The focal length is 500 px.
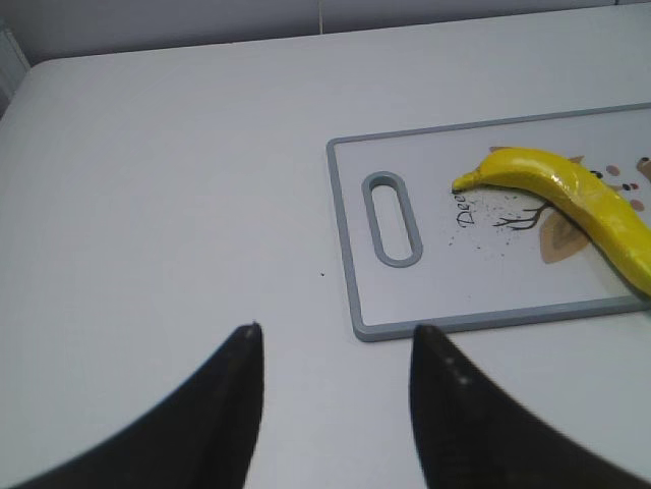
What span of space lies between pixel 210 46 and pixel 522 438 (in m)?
0.664

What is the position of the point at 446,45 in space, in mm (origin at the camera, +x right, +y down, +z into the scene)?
(144, -225, 613)

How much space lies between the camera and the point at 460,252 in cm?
41.3

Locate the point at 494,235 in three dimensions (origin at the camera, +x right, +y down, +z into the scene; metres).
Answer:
(0.140, 0.005, 0.421)

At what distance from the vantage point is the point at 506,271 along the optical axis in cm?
39.8

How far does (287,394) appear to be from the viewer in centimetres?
35.3

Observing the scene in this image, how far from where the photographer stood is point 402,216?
0.445m

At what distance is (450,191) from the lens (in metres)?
0.457

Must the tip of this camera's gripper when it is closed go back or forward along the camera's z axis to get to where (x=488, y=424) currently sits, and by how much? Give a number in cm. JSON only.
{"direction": "back", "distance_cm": 4.3}

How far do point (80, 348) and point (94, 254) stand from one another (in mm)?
93

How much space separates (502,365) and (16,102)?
609 mm

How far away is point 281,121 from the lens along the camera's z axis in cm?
54.6

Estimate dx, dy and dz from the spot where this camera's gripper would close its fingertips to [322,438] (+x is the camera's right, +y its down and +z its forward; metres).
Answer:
(-0.006, 0.106, 0.213)

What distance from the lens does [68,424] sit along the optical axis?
0.351 meters

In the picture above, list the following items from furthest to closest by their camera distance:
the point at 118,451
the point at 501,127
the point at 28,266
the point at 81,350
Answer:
the point at 501,127
the point at 28,266
the point at 81,350
the point at 118,451

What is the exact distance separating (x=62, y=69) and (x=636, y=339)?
68.8 centimetres

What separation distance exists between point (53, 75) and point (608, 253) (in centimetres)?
65.2

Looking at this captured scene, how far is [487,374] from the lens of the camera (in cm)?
35.2

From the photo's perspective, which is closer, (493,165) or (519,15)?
(493,165)

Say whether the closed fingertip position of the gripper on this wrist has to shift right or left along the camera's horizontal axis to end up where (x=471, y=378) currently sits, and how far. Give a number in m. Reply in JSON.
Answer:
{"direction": "right", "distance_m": 0.024}

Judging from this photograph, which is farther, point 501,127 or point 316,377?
point 501,127

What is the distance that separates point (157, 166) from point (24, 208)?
12.9cm

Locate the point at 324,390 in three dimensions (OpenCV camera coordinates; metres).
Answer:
(-0.002, 0.113, 0.353)

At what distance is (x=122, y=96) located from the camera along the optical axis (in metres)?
0.597

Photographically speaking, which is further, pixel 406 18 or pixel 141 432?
pixel 406 18

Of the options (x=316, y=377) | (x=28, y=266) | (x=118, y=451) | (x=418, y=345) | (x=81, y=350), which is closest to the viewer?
(x=118, y=451)

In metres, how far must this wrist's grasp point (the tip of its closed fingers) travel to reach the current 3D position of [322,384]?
0.249
